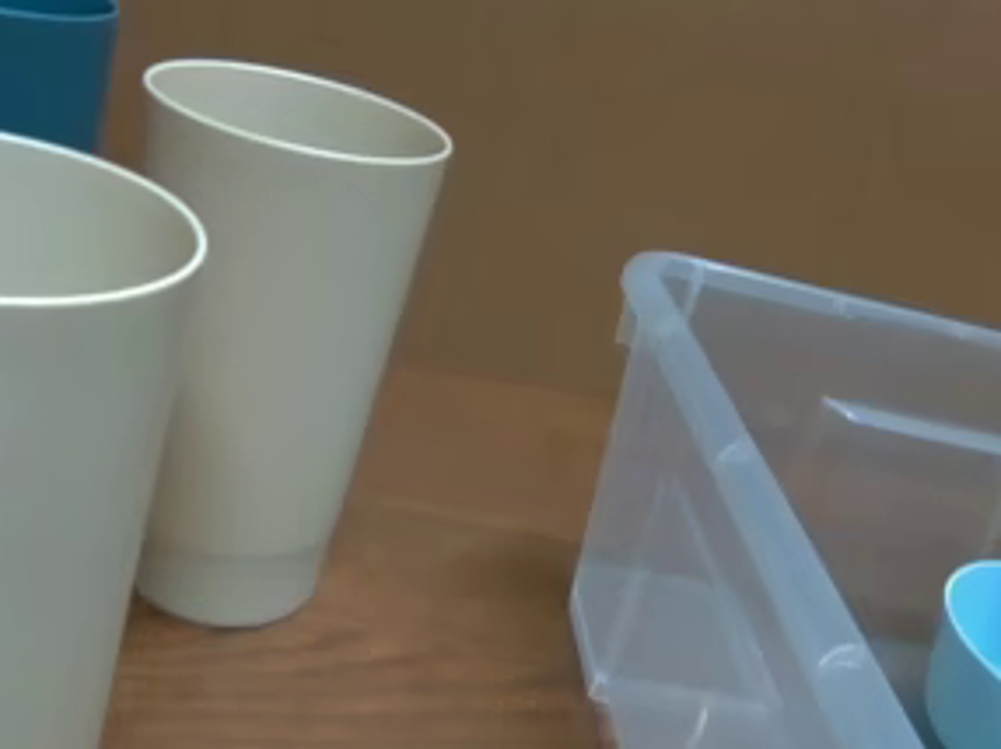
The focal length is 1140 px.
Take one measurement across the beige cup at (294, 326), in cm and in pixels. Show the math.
Physical span ≈ 17.6 cm
Edges: (290, 611), (298, 76)
Apparent span = √((298 - 290)² + (611 - 76)²) = 535 px
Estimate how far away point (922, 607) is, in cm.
47.6
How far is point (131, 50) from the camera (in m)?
0.54
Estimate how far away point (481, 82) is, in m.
0.55
